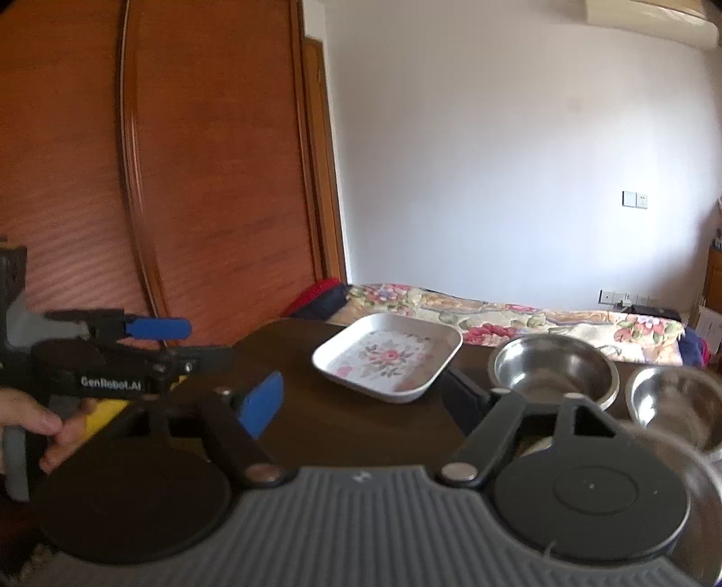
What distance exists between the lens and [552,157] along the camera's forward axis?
1.472 meters

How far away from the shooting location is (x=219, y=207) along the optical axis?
0.870 meters

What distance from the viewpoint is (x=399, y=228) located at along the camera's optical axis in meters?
2.110

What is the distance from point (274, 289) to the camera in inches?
43.86

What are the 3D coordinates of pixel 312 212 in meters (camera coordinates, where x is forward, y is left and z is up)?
(1.217, 0.201, 0.321)

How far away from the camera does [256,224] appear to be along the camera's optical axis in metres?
1.008

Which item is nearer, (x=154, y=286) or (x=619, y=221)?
(x=154, y=286)

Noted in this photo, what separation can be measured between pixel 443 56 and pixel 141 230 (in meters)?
1.816

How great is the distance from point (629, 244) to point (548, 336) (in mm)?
1692

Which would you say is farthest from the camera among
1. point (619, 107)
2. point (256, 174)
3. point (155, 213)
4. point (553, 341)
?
point (619, 107)

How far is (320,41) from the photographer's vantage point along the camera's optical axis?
1745 millimetres

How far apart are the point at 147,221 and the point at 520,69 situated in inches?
73.43

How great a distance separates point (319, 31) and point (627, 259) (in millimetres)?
2415

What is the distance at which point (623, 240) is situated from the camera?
1.401 m

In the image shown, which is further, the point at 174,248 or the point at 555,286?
the point at 555,286

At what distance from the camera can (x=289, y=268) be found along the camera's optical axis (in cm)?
116.8

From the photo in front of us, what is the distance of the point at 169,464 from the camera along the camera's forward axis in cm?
5.1

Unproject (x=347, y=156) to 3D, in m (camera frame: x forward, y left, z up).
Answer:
(2.100, 0.121, 0.944)

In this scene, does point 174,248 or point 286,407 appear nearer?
point 286,407

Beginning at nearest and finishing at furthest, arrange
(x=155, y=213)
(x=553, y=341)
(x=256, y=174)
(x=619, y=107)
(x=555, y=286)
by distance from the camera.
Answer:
1. (x=553, y=341)
2. (x=155, y=213)
3. (x=256, y=174)
4. (x=619, y=107)
5. (x=555, y=286)

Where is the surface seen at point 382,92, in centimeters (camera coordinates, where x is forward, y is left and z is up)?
(180.6, -10.7, 128.6)

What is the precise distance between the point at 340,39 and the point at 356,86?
0.416 metres

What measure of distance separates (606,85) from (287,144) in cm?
165.3
